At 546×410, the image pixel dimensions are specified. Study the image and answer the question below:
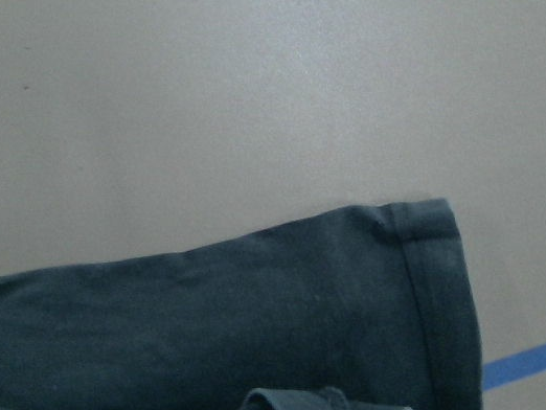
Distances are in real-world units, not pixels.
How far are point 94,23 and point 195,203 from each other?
10.8 centimetres

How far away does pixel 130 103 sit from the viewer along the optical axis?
0.760 ft

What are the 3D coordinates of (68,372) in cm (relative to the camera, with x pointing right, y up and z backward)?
(-8.3, -6.8, -19.4)

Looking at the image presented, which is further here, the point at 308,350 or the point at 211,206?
the point at 211,206

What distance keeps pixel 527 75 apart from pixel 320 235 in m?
0.128

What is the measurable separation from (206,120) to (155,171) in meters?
0.034

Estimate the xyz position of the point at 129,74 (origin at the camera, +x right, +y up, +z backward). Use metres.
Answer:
(-0.071, 0.064, -0.235)

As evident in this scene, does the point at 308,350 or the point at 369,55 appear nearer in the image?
the point at 308,350

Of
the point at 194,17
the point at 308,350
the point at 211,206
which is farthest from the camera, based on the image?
the point at 194,17

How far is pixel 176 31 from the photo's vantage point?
0.240 m

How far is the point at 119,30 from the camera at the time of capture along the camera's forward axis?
0.789 ft

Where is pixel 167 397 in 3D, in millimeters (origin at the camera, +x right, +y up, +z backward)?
(-42, -77, -193)

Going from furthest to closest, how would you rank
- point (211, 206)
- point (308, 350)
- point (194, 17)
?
point (194, 17) → point (211, 206) → point (308, 350)

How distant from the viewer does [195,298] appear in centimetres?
20.7

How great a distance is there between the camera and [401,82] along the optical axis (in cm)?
23.4

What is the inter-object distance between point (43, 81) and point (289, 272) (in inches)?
5.98

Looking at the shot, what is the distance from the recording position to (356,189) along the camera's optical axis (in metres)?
0.222

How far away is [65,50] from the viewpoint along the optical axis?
0.780 ft

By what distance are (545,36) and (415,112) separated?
7.7cm

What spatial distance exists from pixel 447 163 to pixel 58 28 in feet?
0.663

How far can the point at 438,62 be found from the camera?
0.236 m

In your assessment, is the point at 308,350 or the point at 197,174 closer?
the point at 308,350

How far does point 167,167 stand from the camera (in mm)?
225
